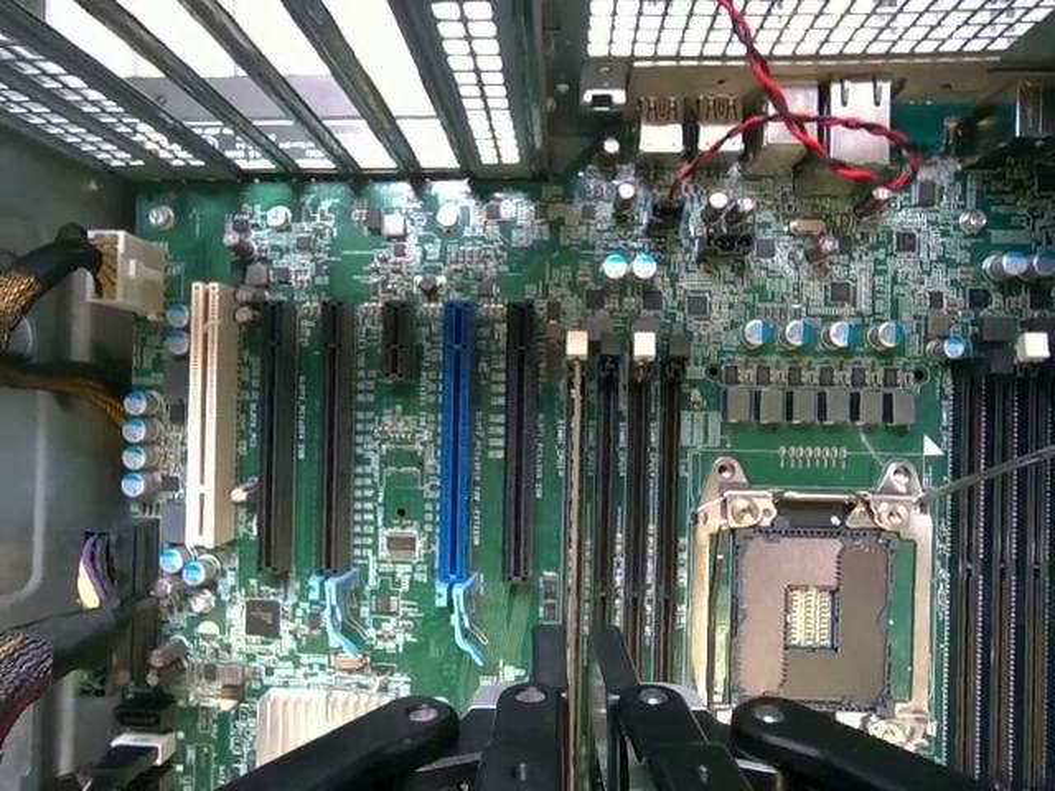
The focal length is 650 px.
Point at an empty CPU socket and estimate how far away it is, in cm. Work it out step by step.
Pixel: (811, 613)
Opposite edges: (736, 608), (885, 618)
Size in the image = sqrt((885 - 736)**2 + (618 - 608)**2) = 149 px
Actual size ~ 4.8 cm
Distance from the camera = focal length * actual size / size in the image = 650 * 4.8 / 149 = 20.9 cm
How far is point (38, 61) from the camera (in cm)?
14.8
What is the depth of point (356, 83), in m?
0.16
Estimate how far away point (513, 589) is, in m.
0.22
